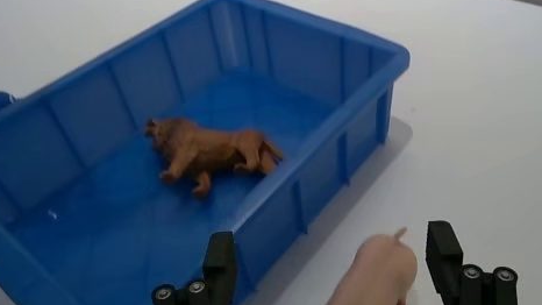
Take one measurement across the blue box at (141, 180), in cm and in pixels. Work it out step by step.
True size ~ 24.8 cm
Edge pixels: (8, 294), (330, 21)
Size in the image = sqrt((330 - 8)**2 + (294 - 21)**2) = 422 px
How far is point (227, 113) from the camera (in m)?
0.368
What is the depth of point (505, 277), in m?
0.148
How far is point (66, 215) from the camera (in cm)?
29.6
